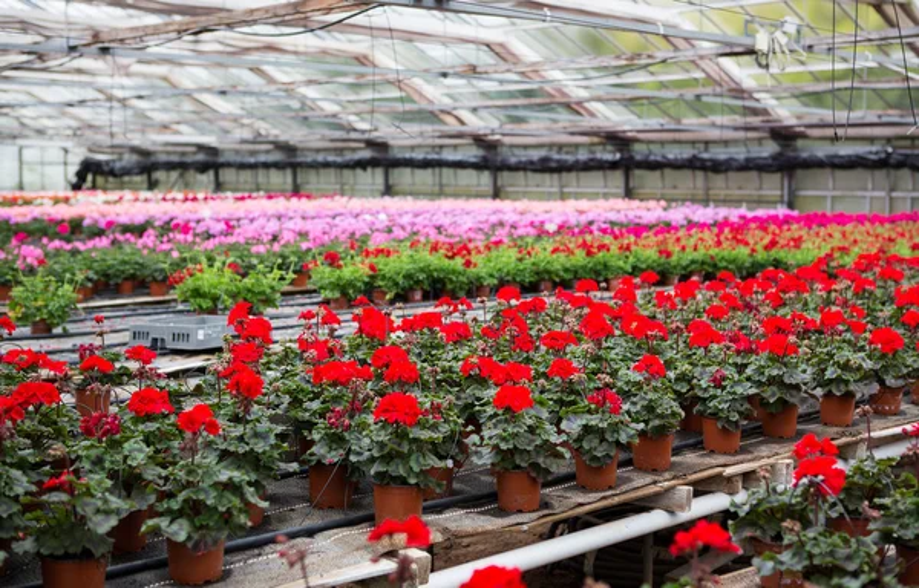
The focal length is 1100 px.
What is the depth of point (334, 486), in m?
4.016
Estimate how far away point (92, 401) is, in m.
4.785
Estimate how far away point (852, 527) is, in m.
3.695
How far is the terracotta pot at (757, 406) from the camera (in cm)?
526.6
